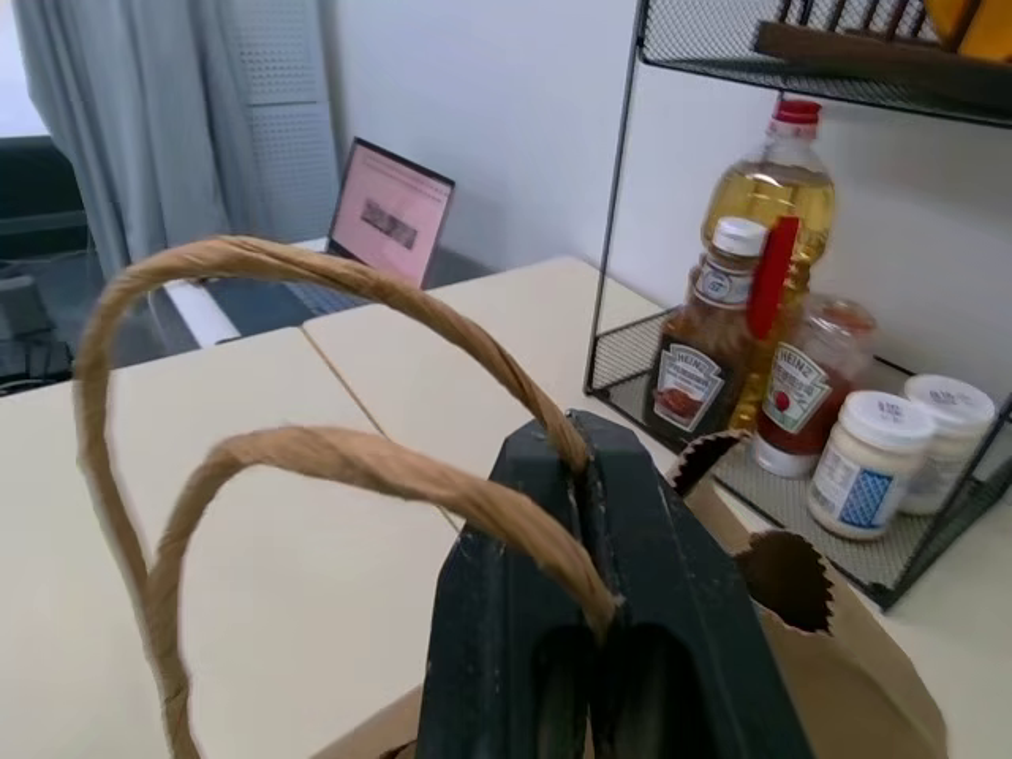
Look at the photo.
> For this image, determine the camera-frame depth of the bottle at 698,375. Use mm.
The depth is 480 millimeters.
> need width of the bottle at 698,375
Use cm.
About 6.5 centimeters across.
